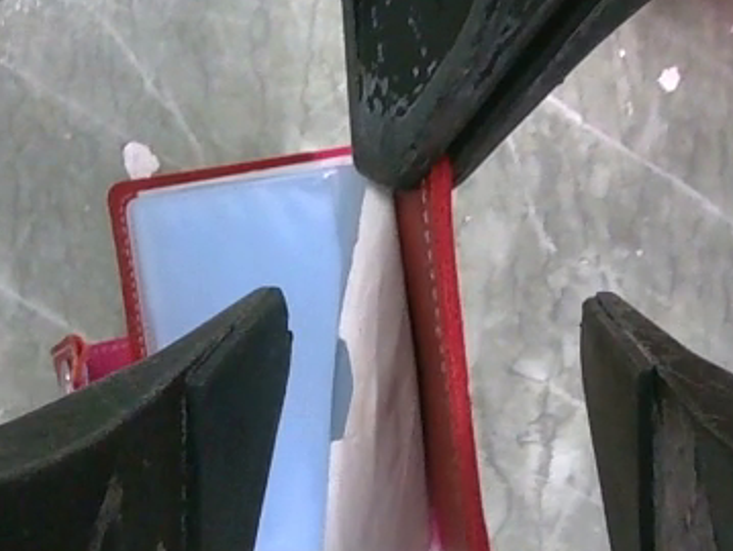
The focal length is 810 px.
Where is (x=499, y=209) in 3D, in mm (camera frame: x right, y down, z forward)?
(40, -20, 236)

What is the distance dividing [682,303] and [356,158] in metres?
0.16

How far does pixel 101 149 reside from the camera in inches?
8.88

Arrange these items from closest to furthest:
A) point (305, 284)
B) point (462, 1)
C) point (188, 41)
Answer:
point (462, 1) → point (305, 284) → point (188, 41)

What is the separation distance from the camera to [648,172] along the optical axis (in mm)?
239

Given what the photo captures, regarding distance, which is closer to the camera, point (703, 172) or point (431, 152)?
point (431, 152)

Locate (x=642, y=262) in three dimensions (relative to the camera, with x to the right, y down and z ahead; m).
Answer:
(0.085, -0.004, 0.241)

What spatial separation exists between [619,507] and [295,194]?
11.7cm

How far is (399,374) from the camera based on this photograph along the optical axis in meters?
0.14

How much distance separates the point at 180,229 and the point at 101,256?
42 millimetres

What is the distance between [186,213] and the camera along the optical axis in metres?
0.20

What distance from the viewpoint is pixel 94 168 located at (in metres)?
0.23

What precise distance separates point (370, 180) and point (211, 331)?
33mm

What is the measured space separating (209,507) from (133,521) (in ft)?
0.07

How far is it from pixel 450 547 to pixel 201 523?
63 mm

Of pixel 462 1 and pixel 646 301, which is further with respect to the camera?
pixel 646 301

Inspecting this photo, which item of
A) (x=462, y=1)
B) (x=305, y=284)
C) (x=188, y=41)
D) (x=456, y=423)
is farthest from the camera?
(x=188, y=41)

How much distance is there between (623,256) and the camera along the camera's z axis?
0.24 m

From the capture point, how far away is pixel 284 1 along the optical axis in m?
0.23

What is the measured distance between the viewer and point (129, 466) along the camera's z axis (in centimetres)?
8.1

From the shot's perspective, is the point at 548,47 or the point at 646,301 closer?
the point at 548,47

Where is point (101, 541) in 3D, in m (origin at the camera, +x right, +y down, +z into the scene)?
(-0.021, 0.021, 0.068)

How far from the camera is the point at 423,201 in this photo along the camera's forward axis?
121mm
